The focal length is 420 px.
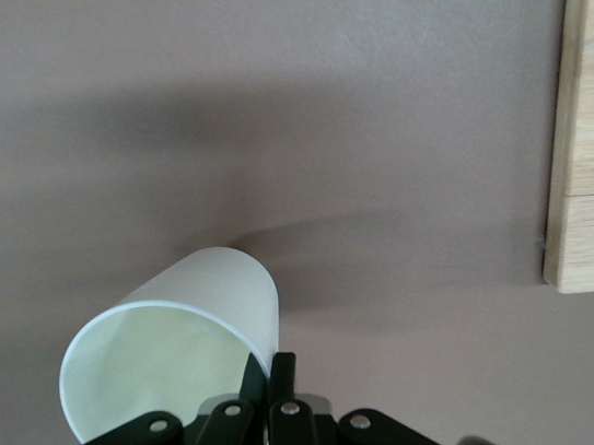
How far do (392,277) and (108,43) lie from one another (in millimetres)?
184

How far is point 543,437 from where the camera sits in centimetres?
27.0

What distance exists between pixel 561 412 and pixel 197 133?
10.86 inches

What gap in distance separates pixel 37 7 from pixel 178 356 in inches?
6.85

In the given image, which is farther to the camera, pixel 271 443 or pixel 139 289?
pixel 139 289

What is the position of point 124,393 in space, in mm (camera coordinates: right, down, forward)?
(-69, 68, 168)

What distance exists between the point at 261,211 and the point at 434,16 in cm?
12.4

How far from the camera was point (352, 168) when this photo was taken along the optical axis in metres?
0.214

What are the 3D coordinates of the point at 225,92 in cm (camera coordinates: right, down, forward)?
(-3.4, -6.2, 20.2)

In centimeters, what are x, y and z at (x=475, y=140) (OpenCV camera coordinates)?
(8.8, -4.1, 20.8)

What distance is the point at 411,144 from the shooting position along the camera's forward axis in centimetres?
21.0

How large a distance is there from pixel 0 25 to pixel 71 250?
0.113 m

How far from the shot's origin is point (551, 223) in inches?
8.53

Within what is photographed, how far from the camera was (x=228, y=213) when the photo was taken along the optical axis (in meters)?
0.222

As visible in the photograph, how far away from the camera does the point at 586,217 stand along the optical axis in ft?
0.680

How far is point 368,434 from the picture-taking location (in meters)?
0.104

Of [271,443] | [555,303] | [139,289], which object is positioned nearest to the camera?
[271,443]

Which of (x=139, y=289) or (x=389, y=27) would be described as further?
(x=389, y=27)

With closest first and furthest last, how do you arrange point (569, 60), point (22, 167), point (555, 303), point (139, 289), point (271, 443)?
point (271, 443) < point (139, 289) < point (569, 60) < point (22, 167) < point (555, 303)

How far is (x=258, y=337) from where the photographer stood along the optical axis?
0.484 feet

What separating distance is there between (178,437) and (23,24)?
7.66 inches

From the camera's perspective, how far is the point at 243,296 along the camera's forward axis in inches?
6.53
